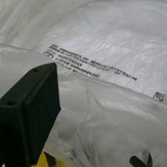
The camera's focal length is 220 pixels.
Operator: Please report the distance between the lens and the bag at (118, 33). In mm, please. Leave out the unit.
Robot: 265
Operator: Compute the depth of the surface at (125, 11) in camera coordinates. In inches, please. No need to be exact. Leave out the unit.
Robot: 11
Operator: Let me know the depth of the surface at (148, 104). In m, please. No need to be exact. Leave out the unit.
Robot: 0.12
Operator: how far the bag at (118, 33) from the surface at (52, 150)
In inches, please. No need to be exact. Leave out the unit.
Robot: 7
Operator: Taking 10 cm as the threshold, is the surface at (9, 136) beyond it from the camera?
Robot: Nope.
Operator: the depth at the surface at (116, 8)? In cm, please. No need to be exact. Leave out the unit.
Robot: 30
